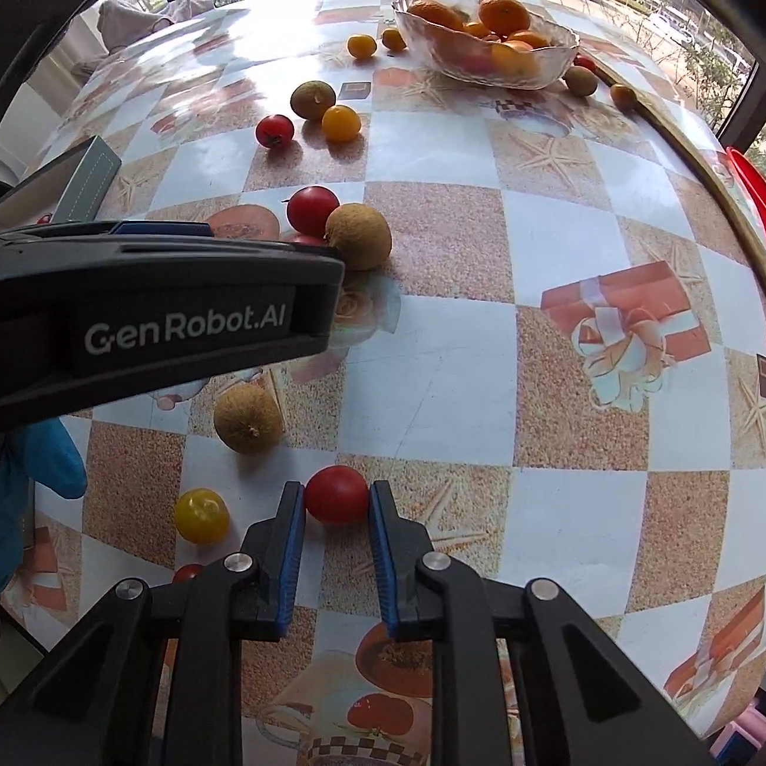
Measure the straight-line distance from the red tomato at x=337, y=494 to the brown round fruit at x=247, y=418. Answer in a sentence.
The segment joining the red tomato at x=337, y=494 and the brown round fruit at x=247, y=418 has a length of 3.9 cm.

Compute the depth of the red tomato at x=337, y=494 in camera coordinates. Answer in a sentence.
In camera coordinates, the red tomato at x=337, y=494 has a depth of 11.3 cm.

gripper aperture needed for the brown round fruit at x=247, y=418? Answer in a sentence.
From the image, the width of the brown round fruit at x=247, y=418 is estimated at 2.4 cm.

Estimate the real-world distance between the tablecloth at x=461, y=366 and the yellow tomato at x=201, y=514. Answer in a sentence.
The distance from the tablecloth at x=461, y=366 to the yellow tomato at x=201, y=514 is 11.1 cm.

